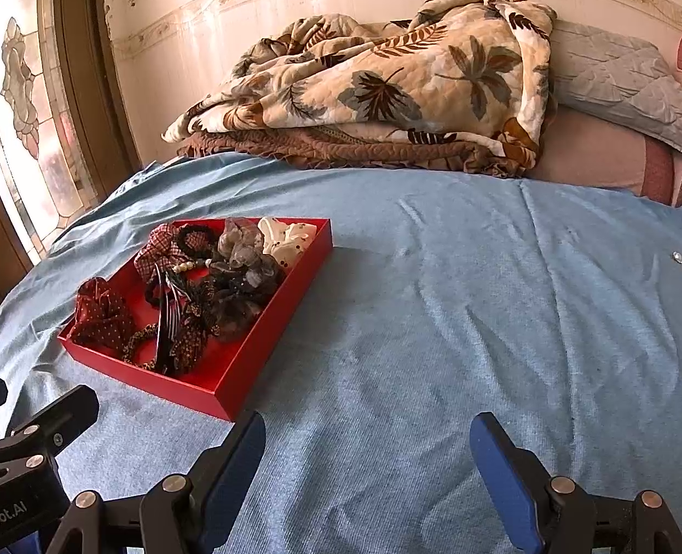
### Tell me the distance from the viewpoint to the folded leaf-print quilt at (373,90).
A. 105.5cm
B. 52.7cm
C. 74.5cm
B

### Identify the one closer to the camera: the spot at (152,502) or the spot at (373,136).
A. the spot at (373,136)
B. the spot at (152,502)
B

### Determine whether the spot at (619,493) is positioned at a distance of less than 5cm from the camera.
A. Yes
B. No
B

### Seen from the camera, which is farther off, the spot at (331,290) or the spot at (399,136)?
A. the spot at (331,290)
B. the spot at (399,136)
B

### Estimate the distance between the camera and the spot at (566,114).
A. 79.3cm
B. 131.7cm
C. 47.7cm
C

